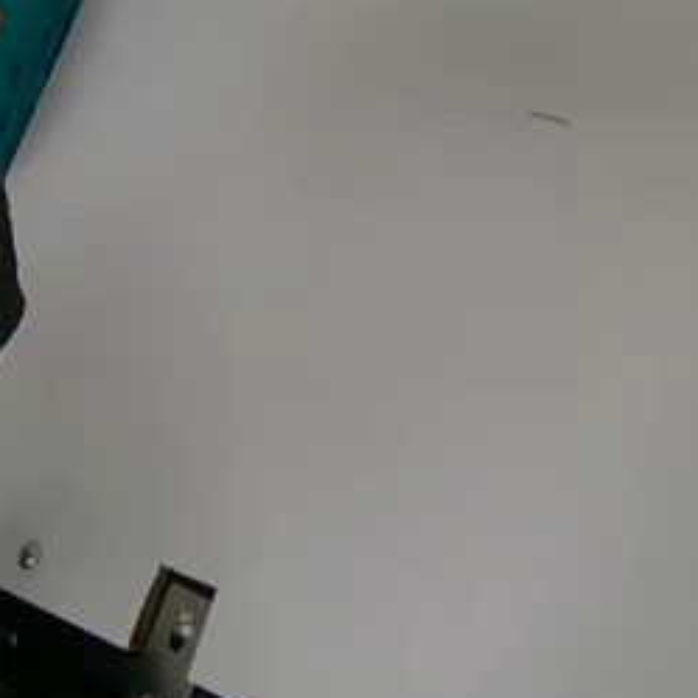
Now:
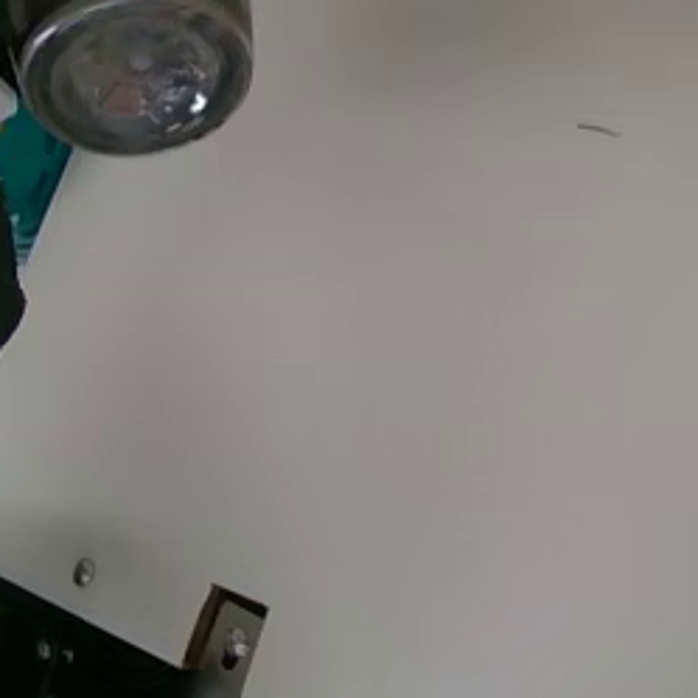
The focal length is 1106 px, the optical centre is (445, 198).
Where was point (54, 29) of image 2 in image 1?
moved
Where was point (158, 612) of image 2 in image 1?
[104, 594]
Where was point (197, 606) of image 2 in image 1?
[144, 588]
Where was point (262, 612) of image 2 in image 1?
[209, 594]
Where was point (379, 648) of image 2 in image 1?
[327, 629]
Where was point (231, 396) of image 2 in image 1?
[182, 380]
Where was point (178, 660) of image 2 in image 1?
[124, 642]
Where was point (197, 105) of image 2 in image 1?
moved
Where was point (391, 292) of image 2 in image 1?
[344, 278]
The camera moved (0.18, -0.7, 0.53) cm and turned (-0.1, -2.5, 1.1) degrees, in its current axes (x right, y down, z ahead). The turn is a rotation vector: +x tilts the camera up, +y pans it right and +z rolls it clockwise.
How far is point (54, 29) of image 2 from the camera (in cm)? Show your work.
Same point in image 1: it moved, so can't triangulate
Depth by eye ~ 27.8 cm
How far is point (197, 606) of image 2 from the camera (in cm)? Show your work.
Same point in image 1: (144, 588)
Lens distortion: small
Without the rotation = (144, 588) rotated by (0.1, 2.5, -1.1) degrees = (203, 587)
Parallax in y = 587 - 606 = -19 px
Pixels from centre = 587 - 198 = 389 px
Depth = (focal length * move down - pixels from centre * move ahead) / parallax = (1106 * (-0.7) - 389 * 0.53) / (-19) = (-774.2 - 206.17) / (-19) = -980.37 / (-19) = 51.6 cm
